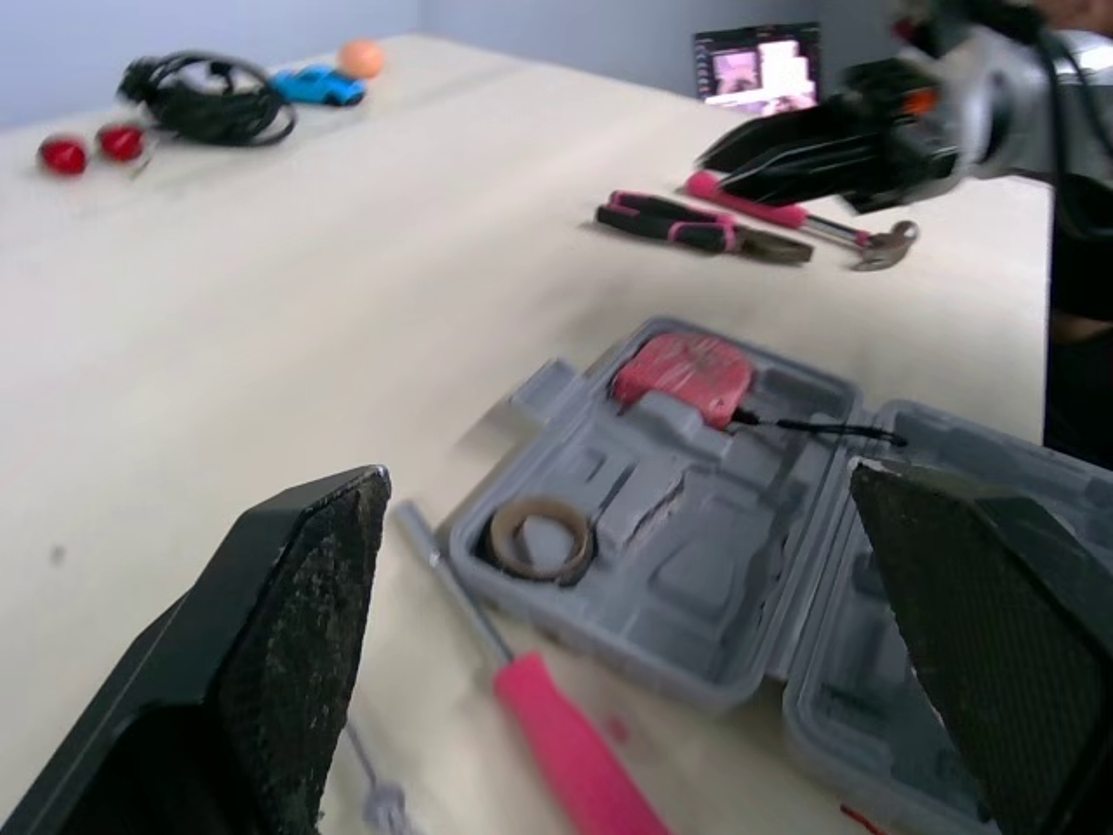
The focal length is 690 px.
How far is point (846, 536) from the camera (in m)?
0.263
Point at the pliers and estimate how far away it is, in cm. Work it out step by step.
Position in the image: (647, 216)
Opposite edges: (603, 205), (811, 256)
Size in the image = √((811 − 603)² + (256 − 205)²) = 214 px
Real size ≈ 14.5 cm
Distance from the camera = focal length × real size / size in the image = 690 × 14.5 / 214 = 46.8 cm
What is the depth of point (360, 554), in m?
0.092
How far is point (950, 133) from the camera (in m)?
0.297
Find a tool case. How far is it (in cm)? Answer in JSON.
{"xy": [733, 578], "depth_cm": 24.8}
